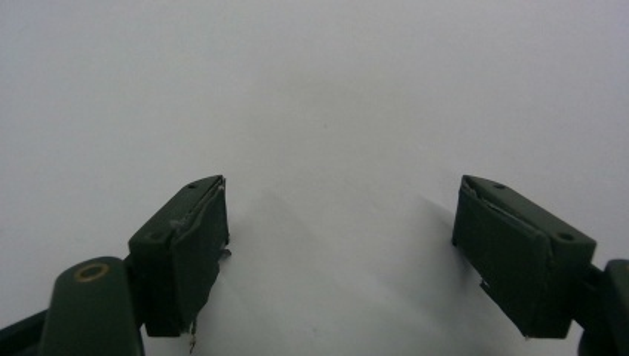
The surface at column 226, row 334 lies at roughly nine centimetres from the camera.
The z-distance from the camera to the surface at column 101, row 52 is fifteen centimetres.
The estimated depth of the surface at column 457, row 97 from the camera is fourteen centimetres.
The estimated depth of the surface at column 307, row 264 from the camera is ten centimetres.
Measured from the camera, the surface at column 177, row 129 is thirteen centimetres away.
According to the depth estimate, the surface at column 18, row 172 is twelve centimetres from the camera.
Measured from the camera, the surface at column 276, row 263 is ten centimetres away.
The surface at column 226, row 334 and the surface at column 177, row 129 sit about eight centimetres from each other.
